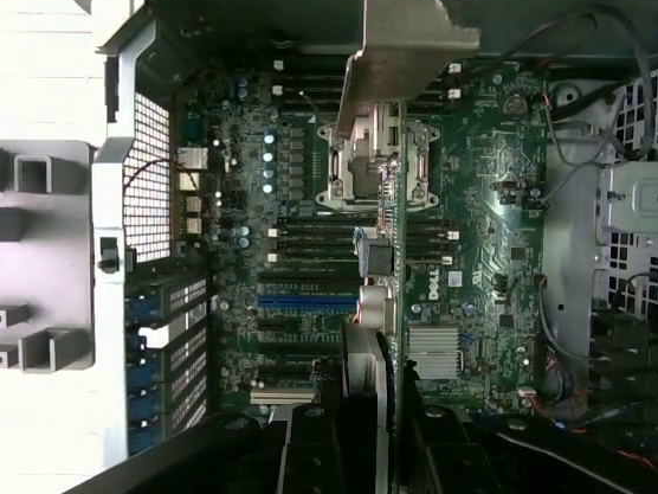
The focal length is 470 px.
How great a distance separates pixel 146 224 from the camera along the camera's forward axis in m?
0.32

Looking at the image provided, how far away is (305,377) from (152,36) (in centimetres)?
28.3

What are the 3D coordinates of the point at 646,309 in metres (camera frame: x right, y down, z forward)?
(0.246, 0.049, 0.352)

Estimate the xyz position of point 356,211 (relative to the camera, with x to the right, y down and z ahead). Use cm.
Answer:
(2.4, -3.0, 39.4)

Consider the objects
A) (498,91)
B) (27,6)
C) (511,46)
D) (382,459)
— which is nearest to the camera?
(382,459)

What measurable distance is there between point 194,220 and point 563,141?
1.064ft

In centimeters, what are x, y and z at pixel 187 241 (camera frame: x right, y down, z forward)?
(-11.8, -0.5, 39.1)

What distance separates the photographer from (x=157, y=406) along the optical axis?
0.30 meters

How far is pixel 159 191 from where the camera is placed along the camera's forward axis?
0.34 meters

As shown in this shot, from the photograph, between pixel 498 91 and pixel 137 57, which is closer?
pixel 137 57

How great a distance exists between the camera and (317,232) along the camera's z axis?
39.6 cm

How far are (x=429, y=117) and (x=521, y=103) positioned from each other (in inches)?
3.02

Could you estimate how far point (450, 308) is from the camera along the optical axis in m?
0.40

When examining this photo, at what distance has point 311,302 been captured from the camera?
15.74 inches

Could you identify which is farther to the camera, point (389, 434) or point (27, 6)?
point (27, 6)

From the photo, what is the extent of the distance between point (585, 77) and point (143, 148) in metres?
0.37

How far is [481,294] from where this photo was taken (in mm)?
398

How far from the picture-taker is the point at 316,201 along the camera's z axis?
39.7cm

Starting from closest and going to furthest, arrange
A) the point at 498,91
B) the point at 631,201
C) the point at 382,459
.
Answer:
the point at 382,459 < the point at 631,201 < the point at 498,91

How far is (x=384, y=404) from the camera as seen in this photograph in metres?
0.12

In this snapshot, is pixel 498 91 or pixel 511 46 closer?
pixel 511 46

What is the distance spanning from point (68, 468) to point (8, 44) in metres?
0.39

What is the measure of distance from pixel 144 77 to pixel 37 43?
0.647 feet
